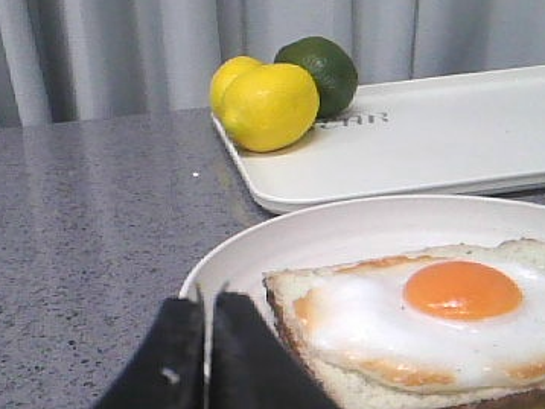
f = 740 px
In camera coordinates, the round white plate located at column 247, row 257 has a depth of 14 inches.
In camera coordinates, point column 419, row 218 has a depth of 15 inches.
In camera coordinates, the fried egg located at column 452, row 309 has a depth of 11 inches.
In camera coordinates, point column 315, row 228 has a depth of 15 inches.
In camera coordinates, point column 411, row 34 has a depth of 29 inches.
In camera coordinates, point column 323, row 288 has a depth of 12 inches.
